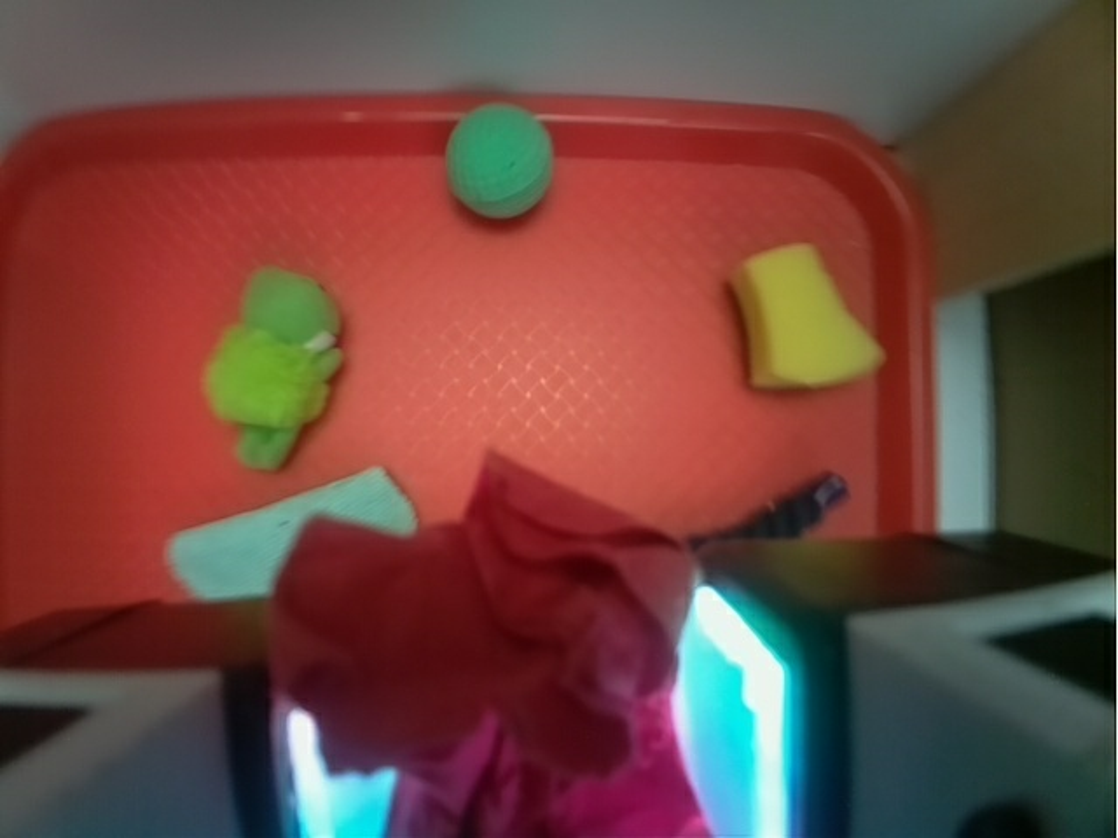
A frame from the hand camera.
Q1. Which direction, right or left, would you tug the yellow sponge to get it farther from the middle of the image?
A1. Right.

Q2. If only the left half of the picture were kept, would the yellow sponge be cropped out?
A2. Yes.

